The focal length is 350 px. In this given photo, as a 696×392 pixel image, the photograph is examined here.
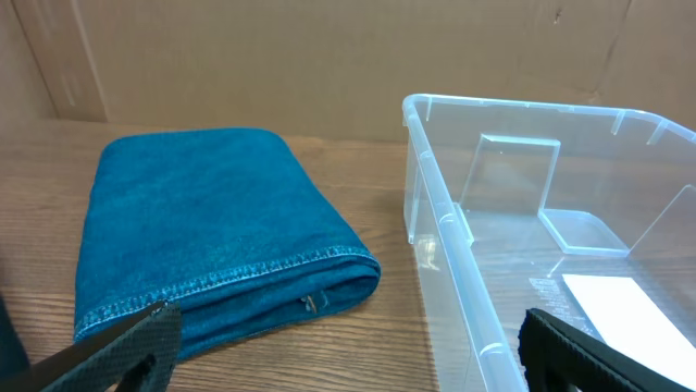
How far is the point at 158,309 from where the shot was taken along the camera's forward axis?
0.284 ft

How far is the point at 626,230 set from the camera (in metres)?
0.393

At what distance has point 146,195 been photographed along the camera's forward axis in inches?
13.26

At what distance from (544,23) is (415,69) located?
0.197 metres

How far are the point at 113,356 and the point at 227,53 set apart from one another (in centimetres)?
56.3

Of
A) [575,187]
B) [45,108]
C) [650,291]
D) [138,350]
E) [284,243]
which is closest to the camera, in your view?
[138,350]

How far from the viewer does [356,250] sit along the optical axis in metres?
0.283

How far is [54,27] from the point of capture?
54.0cm

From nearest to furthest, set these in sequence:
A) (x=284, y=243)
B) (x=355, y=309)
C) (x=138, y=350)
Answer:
1. (x=138, y=350)
2. (x=284, y=243)
3. (x=355, y=309)

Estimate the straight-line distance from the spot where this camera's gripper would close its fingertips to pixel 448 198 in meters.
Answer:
0.130

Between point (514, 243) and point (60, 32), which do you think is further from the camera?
point (60, 32)

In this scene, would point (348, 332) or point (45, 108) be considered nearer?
point (348, 332)

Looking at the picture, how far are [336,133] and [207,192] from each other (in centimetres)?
31.5

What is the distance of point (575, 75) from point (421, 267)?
17.70 inches

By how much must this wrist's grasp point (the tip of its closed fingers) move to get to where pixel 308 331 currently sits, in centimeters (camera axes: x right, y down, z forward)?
(-3.2, 7.4, 18.6)

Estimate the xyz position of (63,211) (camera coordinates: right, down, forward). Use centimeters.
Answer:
(-32.2, 1.7, 39.3)

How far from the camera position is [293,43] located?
1.770 ft

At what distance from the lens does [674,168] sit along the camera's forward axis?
34.2 centimetres

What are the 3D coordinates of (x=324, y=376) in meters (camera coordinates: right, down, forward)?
(-0.017, 0.127, 0.250)

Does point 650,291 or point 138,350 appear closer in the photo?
point 138,350

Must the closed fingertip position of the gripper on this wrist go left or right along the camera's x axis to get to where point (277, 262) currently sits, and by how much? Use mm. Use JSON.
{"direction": "left", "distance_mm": 51}

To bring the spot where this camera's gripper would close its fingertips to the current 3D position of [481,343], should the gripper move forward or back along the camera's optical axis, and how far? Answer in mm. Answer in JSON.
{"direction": "forward", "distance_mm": 32}

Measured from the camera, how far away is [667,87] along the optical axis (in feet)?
1.850

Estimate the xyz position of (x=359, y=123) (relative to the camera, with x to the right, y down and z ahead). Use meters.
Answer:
(0.017, -0.125, 0.604)

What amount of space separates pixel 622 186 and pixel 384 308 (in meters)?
0.318

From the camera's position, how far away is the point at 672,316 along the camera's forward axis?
1.014ft

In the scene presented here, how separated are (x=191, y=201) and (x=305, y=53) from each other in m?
0.325
